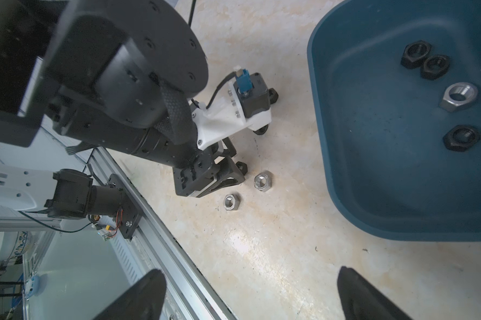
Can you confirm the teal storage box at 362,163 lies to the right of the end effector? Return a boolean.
True

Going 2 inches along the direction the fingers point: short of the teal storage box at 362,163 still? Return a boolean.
True

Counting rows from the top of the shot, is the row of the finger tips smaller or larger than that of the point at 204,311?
Smaller

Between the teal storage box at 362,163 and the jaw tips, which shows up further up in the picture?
The teal storage box at 362,163

